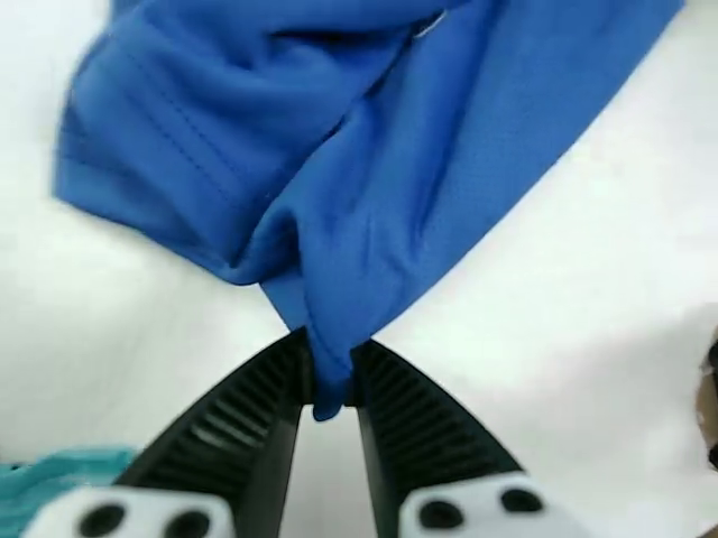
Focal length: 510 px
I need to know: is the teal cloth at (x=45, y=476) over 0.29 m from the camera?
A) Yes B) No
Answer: B
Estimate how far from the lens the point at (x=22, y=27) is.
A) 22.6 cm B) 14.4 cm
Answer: B
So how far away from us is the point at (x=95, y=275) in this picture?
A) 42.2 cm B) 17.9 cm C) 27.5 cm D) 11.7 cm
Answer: B
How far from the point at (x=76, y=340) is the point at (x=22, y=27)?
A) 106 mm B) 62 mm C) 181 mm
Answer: A
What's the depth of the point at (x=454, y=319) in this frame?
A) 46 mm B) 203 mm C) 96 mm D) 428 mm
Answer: B
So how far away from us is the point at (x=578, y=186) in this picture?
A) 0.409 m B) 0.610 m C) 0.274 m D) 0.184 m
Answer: D
